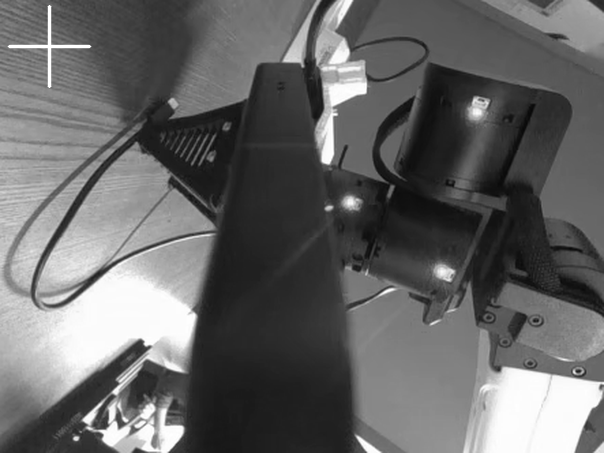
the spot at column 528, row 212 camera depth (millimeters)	221
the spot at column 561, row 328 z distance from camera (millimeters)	218
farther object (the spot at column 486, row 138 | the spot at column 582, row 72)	spot at column 582, row 72
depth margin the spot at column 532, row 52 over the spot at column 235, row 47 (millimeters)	471
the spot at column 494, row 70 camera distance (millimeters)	838
